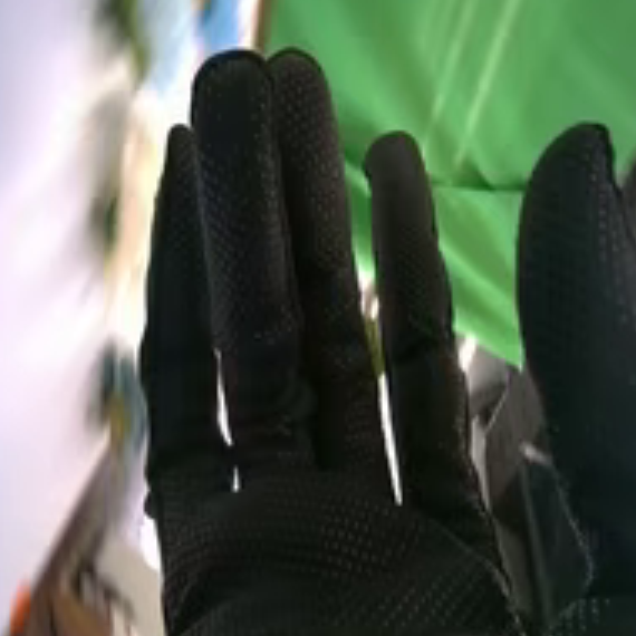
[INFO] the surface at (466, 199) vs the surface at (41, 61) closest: the surface at (41, 61)
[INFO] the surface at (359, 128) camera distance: 1.37 m
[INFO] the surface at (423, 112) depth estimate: 1.33 m
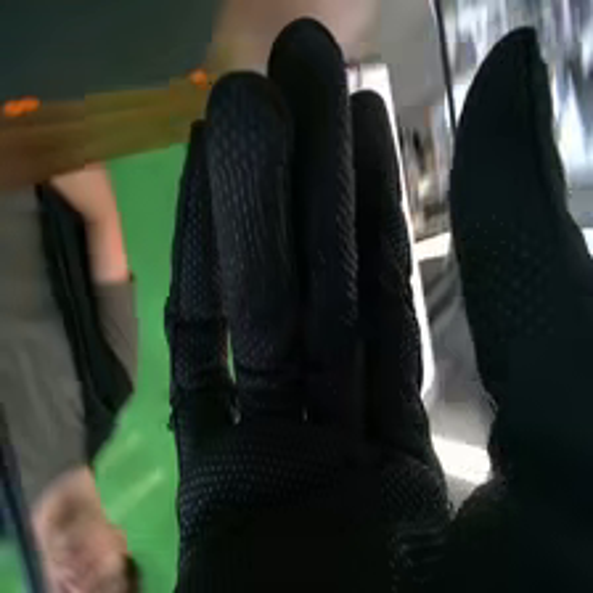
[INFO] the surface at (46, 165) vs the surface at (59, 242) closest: the surface at (46, 165)
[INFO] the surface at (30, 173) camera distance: 0.32 m
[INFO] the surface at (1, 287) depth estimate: 0.58 m
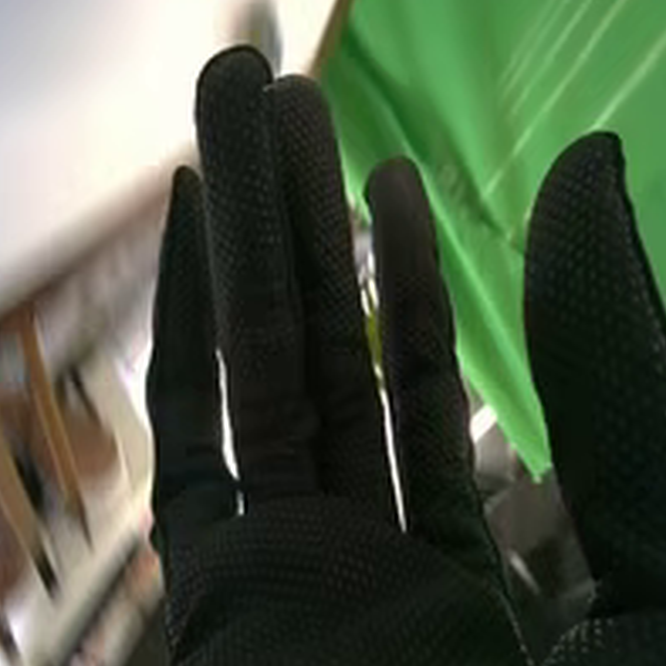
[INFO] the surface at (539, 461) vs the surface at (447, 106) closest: the surface at (447, 106)
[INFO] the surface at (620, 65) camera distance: 1.08 m
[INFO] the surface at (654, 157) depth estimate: 1.13 m
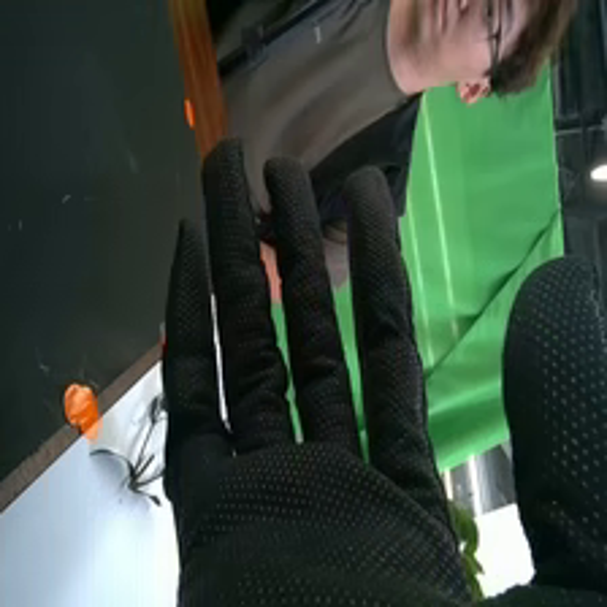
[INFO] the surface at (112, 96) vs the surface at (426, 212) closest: the surface at (112, 96)
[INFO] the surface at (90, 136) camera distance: 0.21 m
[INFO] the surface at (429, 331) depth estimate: 1.42 m
